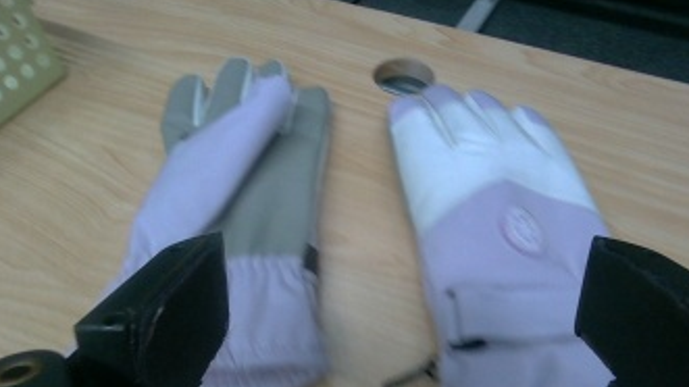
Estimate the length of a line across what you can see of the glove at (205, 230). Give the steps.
True span ≈ 9.8 cm
Edge pixels: (133, 229), (316, 232)
Span in the image = √((316 - 133)² + (232 - 229)²) = 183 px
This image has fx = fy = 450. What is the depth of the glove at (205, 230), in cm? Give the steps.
Depth = focal length · true span / span in the image = 450 · 9.8 / 183 = 24.1 cm
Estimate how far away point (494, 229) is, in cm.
23.2
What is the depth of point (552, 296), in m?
0.215
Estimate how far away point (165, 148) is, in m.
0.291
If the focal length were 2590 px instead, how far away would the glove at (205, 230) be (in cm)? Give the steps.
Depth = focal length · true span / span in the image = 2590 · 9.8 / 183 = 138.7 cm
